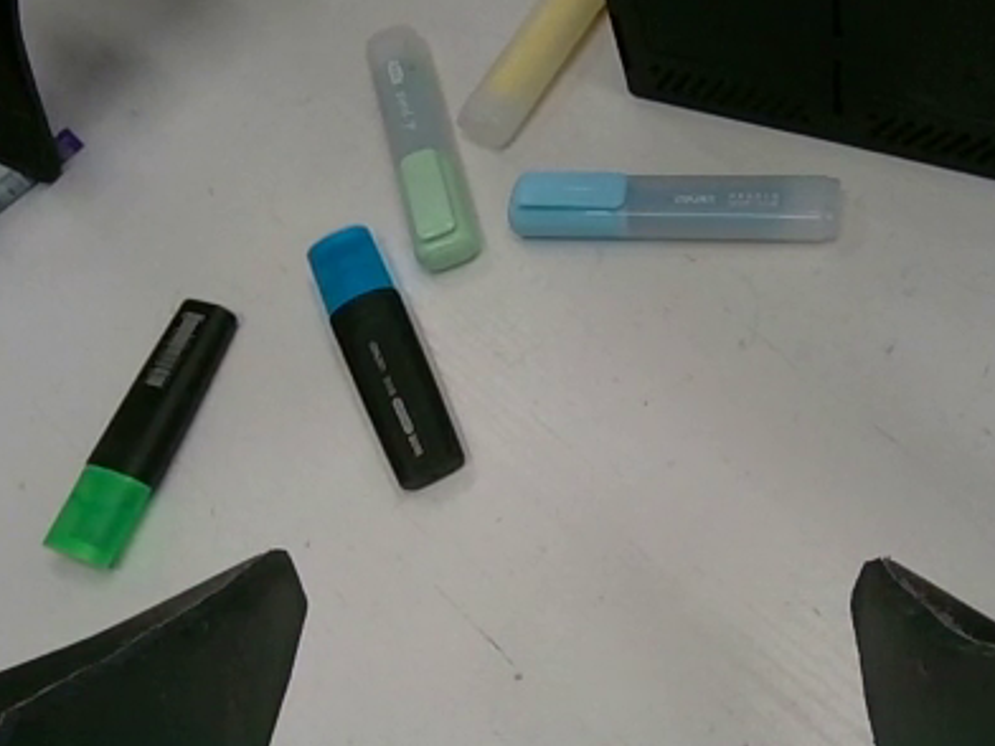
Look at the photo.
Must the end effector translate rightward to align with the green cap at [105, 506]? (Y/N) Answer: N
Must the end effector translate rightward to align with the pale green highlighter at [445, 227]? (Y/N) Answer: N
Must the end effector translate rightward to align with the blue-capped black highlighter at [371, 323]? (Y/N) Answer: N
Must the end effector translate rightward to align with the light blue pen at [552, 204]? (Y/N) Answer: N
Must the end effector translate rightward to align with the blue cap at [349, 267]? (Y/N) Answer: N
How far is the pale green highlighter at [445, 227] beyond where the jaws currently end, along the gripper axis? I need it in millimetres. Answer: 213 millimetres or so.
